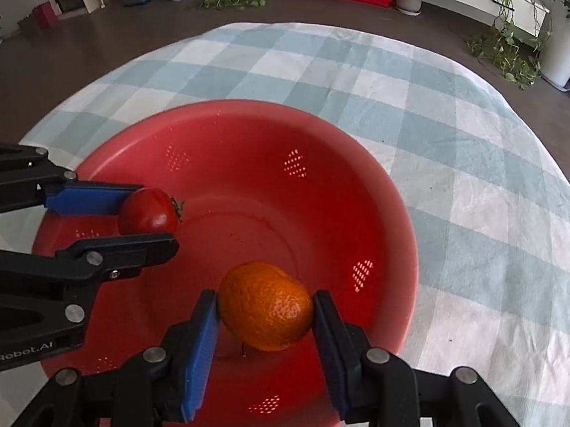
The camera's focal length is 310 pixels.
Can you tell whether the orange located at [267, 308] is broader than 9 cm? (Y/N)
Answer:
N.
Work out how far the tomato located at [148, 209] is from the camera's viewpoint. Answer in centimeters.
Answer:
14.3 cm.
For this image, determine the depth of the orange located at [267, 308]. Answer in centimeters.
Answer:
10.6 cm.
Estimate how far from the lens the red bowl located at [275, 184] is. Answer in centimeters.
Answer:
19.5 cm.
